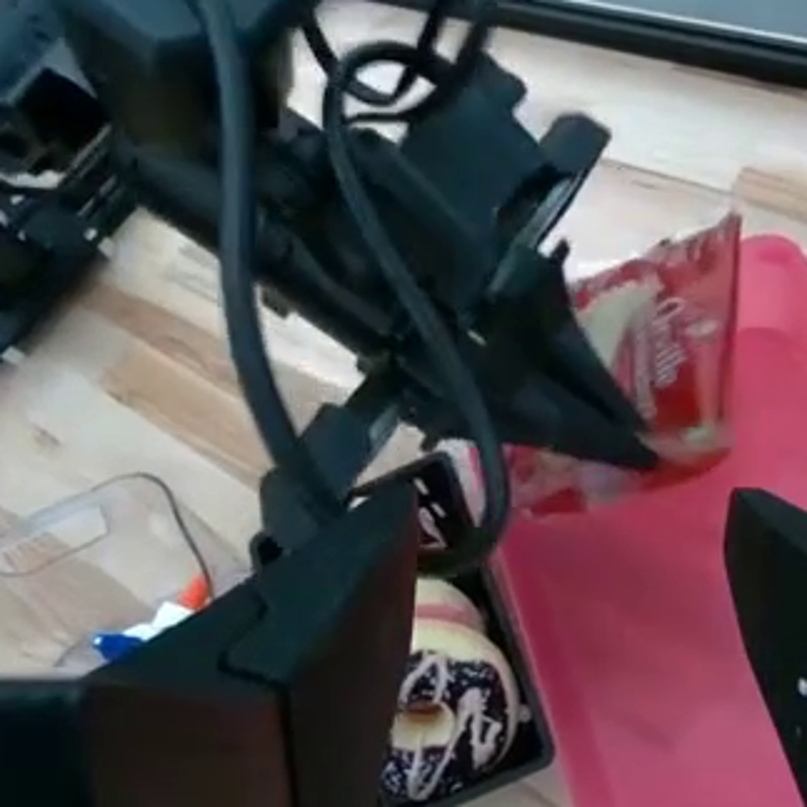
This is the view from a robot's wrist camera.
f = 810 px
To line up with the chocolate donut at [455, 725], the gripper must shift left.
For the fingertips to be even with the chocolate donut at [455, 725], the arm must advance 170 mm.
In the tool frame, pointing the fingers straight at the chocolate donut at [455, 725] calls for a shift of 29 mm to the left and 199 mm down.
